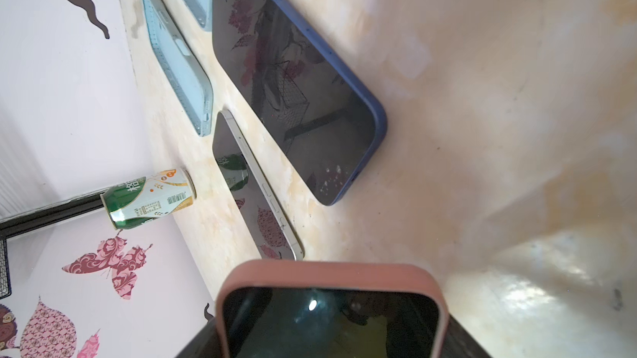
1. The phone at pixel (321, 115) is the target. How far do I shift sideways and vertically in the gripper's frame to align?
It's 0.2in to the left and 2.3in up.
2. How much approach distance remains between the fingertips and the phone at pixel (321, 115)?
Still 2.7in.
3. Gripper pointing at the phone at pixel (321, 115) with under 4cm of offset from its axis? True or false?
False
